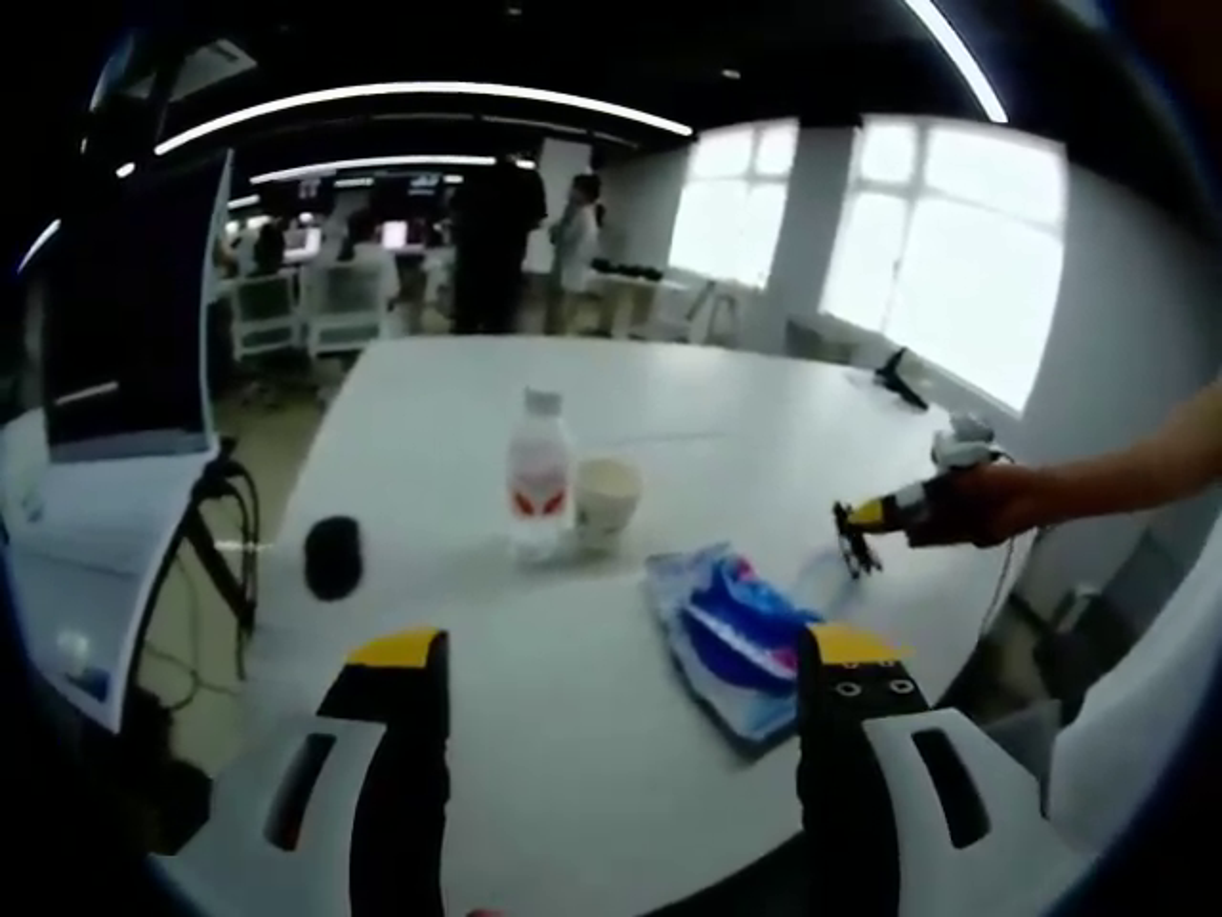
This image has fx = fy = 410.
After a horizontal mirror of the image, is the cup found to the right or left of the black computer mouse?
left

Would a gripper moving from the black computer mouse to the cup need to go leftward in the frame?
no

